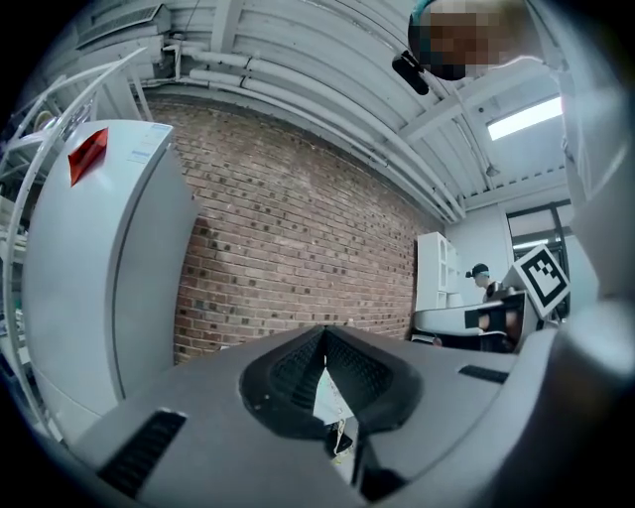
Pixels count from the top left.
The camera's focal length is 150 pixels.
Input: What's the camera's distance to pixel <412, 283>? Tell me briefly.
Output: 1.60 metres, roughly.
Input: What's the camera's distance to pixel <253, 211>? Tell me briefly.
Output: 0.89 metres, roughly.
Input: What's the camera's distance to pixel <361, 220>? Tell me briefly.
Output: 1.31 metres, roughly.
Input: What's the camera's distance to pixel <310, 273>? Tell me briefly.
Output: 1.02 metres, roughly.
